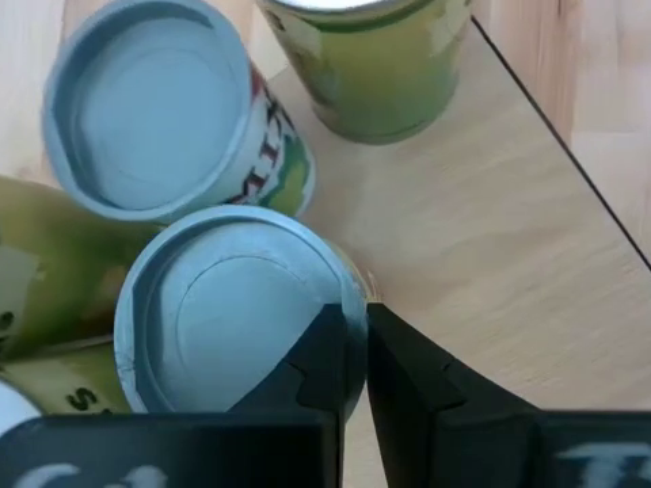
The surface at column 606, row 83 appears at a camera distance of 221 mm.
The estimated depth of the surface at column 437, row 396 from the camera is 62 mm.
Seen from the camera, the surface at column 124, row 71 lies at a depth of 127 mm.
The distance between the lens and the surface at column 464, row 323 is 179 mm.
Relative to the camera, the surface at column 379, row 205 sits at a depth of 190 mm.
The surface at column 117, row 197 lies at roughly 124 mm from the camera.
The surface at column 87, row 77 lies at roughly 129 mm from the camera.
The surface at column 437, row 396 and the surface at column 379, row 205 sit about 133 mm from each other.
